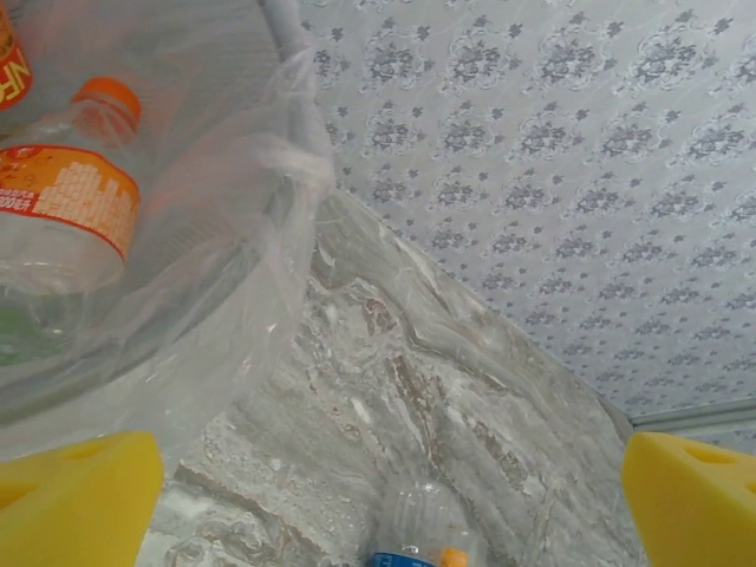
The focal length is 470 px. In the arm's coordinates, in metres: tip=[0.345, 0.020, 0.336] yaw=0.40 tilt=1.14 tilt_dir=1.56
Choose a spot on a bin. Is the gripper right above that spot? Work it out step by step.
Bin: at (236, 177)
Where the gripper would land: (69, 525)
Error right in the image ≈ -0.029 m (as if seen from straight overhead; perspective puts the point's pixel right of the landing spot)
Error up in the image ≈ 0.091 m
Image right, in the arm's axes = (cos(yaw), sin(yaw)) = (cos(0.40), sin(0.40)) = (0.921, 0.389)
Image up, in the arm's axes = (-sin(yaw), cos(yaw)) = (-0.389, 0.921)
Move = error right × image right + error up × image up = -0.029 × (0.921, 0.389) + 0.091 × (-0.389, 0.921) = (-0.062, 0.073) m
Goal = tip + move = (0.345, 0.020) + (-0.062, 0.073) = (0.283, 0.093) m
Distance to move = √((-0.062)² + 0.073²) = 0.096 m
Lined up (within 0.02 m)? 0.096 ≥ 0.02, so no
